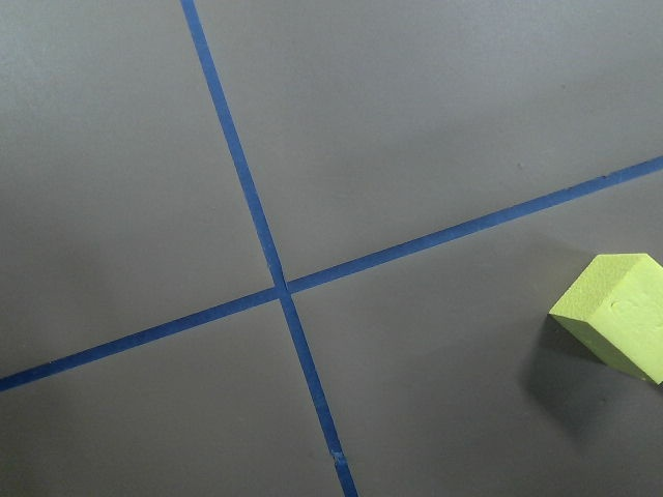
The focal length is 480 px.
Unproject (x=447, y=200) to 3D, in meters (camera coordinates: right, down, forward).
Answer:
(0.089, -0.040, 0.374)

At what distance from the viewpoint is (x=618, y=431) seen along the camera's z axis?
36.5cm

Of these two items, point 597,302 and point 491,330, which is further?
point 491,330

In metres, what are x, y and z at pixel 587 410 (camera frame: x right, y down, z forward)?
(0.195, 0.121, 0.366)

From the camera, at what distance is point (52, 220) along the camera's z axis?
1.234 ft

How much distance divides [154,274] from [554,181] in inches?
12.52

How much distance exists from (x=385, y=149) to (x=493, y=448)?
0.799 feet

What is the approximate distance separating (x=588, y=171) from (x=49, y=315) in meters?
0.433

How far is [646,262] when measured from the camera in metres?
0.312

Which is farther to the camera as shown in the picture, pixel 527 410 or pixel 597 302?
pixel 527 410

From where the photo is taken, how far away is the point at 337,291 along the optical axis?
37.2cm

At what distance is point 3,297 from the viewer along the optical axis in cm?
37.4

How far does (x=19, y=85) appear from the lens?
1.247 feet

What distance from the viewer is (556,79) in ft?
1.233

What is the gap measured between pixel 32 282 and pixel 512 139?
1.278 feet

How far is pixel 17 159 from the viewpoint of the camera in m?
0.378

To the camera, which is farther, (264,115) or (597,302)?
(264,115)

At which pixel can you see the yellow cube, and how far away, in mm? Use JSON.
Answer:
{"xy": [617, 316], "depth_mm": 310}
